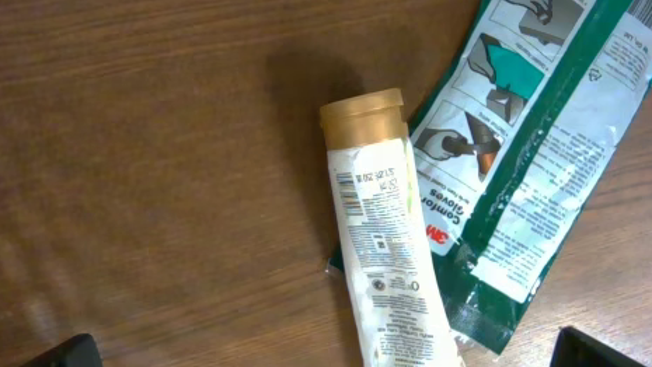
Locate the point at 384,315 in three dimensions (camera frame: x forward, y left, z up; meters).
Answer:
(0.266, -0.035, -0.078)

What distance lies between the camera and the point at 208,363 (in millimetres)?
286

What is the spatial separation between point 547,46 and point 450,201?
0.115 m

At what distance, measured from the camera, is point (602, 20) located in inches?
11.49

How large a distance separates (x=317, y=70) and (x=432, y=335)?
17.3cm

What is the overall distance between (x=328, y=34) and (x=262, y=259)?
0.147m

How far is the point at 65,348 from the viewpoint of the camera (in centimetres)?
8.3

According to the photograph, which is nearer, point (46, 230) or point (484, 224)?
point (46, 230)

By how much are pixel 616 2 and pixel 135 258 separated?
344 mm

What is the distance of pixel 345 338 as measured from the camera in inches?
11.77

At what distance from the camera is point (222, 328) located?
0.286 m

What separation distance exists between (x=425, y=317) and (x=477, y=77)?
0.149 metres

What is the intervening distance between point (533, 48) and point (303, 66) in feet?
0.477

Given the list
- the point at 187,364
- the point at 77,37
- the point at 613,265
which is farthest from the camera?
the point at 613,265

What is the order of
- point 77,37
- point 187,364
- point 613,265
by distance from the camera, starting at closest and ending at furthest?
point 77,37, point 187,364, point 613,265

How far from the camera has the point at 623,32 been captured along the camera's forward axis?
0.295 metres

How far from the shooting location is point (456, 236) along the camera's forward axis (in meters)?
0.294

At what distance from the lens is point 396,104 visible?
24.6 centimetres

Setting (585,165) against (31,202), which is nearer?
(31,202)

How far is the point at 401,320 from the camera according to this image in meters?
0.263

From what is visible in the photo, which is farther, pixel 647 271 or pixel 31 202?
pixel 647 271

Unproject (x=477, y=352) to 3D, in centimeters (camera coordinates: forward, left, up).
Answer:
(31.4, -10.6, -11.9)

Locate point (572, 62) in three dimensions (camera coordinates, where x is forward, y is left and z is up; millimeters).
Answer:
(293, -159, 78)
